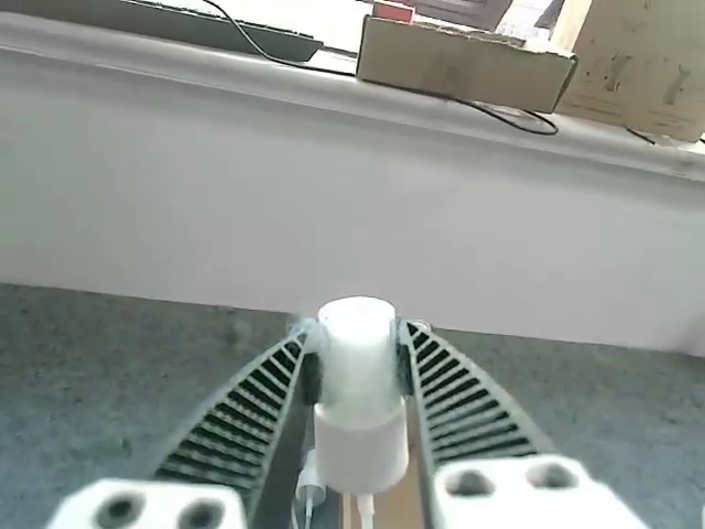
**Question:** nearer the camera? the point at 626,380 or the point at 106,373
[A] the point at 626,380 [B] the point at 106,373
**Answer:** [B] the point at 106,373

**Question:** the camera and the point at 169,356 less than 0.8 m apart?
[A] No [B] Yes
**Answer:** [B] Yes

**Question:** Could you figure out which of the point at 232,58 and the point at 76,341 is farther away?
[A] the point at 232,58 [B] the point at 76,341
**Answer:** [B] the point at 76,341

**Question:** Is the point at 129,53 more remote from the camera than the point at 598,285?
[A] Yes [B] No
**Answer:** [B] No

